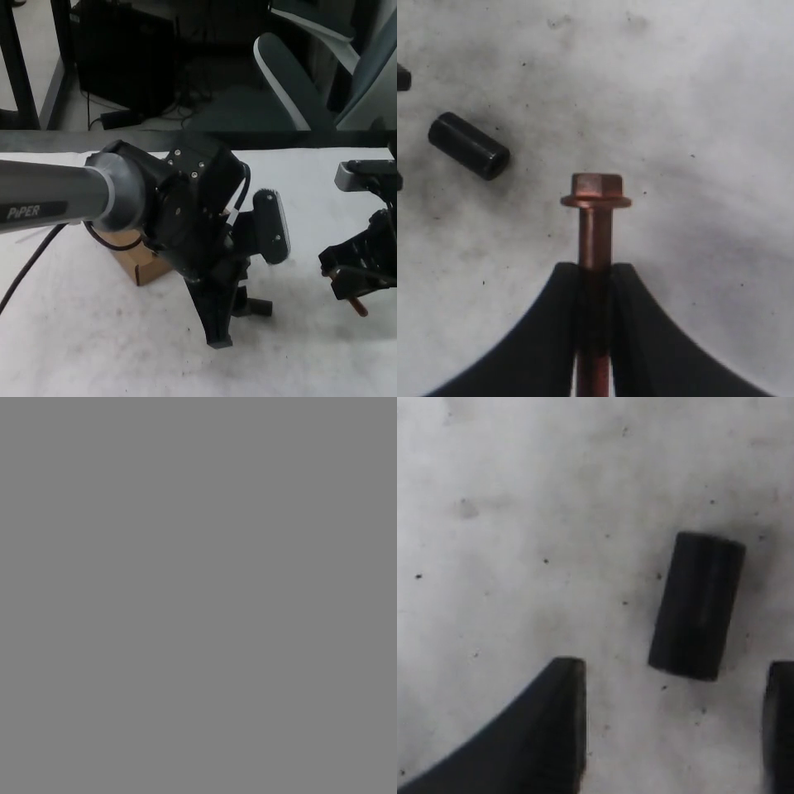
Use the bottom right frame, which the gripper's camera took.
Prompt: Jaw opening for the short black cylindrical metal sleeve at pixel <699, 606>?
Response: about 0.7 inches

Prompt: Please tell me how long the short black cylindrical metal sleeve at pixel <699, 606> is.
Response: about 1.3 inches

